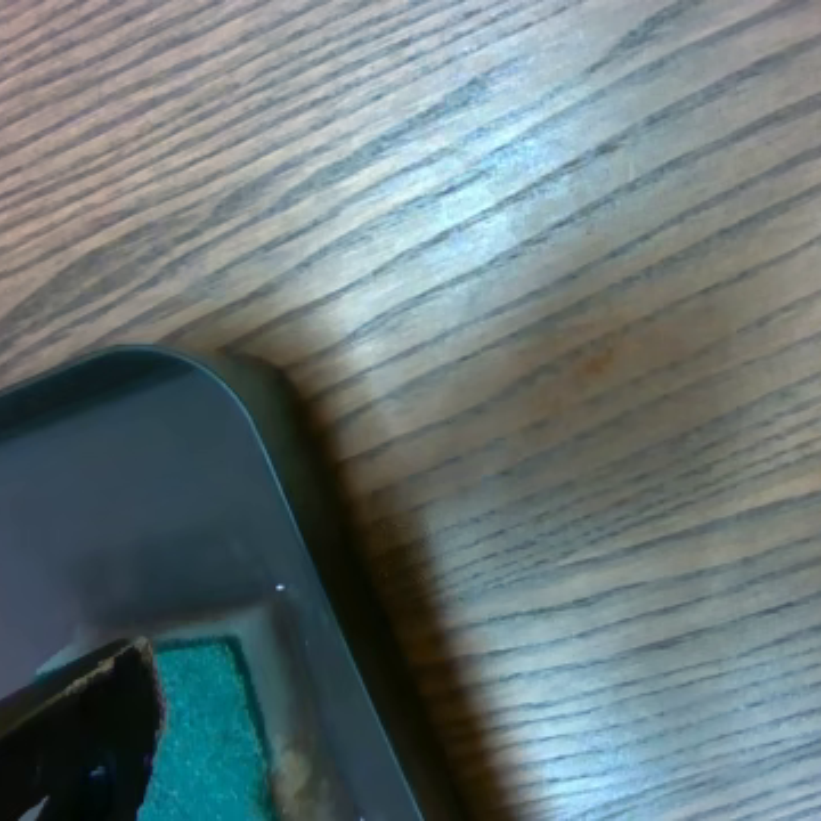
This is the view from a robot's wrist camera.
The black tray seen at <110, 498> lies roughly 149 millimetres from the fingertips.
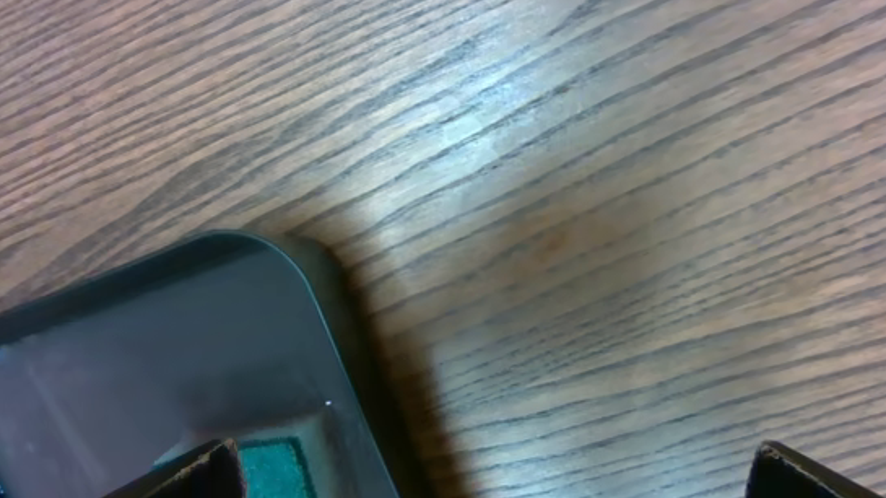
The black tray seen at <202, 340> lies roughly 151 millimetres from the fingertips.
